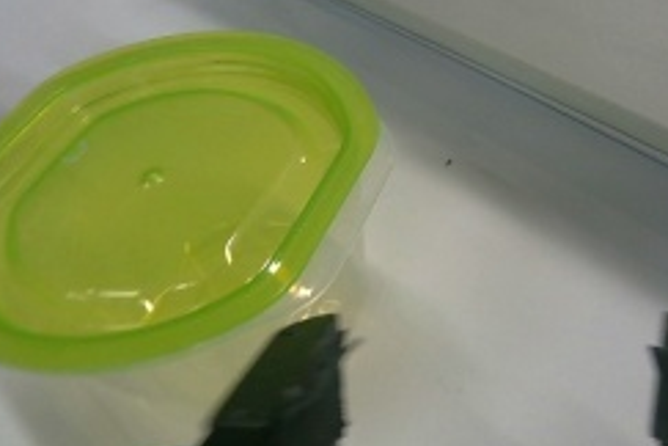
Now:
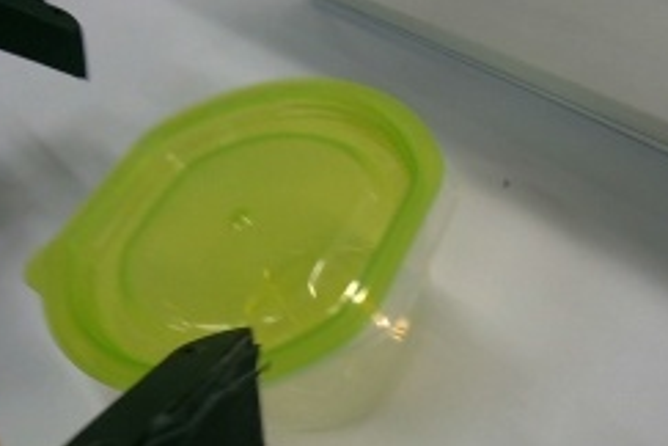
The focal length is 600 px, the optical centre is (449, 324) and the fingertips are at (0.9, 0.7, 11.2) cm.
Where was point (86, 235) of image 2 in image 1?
out of view
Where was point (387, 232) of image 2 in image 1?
[313, 197]
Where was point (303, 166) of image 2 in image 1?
[225, 124]
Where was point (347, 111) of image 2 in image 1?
[277, 68]
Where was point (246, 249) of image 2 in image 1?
[155, 209]
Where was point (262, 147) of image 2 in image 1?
[179, 102]
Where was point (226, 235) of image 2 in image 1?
[134, 194]
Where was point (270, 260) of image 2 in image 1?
[183, 223]
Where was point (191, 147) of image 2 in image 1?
[98, 99]
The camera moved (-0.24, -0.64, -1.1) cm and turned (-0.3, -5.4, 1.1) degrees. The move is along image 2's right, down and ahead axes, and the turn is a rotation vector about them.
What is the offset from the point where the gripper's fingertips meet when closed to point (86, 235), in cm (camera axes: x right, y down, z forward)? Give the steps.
In image 1: out of view, so can't triangulate
Depth: about 16.3 cm
Right of the camera = (x - centre x) * depth / focal length = (86 - 449) * 16.3 / 600 = -9.9 cm
Down from the camera = (y - centre y) * depth / focal length = (235 - 324) * 16.3 / 600 = -2.4 cm
Offset = (right, down, depth) - fingertips = (-9.9, -2.4, 16.3) - (0.9, 0.7, 11.2) = (-10.8, -3.1, 5.1) cm
Between the fingers? no
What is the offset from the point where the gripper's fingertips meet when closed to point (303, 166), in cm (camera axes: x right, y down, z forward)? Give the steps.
In image 1: (225, 124)
Lens distortion: small
Corrected for the turn = (225, 124) rotated by (0.3, 5.4, -1.1) degrees = (283, 130)
Disparity in y = 130 - 166 = -36 px
Pixels from centre = 130 - 324 = -194 px
Depth = (focal length * move down - pixels from centre * move ahead) / disparity = (600 * (-0.64) - (-194) * (-1.1)) / (-36) = (-384 - 213.4) / (-36) = -597.4 / (-36) = 16.6 cm
Right of the camera = (x - centre x) * depth / focal length = (303 - 449) * 16.6 / 600 = -4.0 cm
Down from the camera = (y - centre y) * depth / focal length = (166 - 324) * 16.6 / 600 = -4.4 cm
Offset = (right, down, depth) - fingertips = (-4.0, -4.4, 16.6) - (0.9, 0.7, 11.2) = (-4.9, -5.1, 5.4) cm
Between the fingers? no
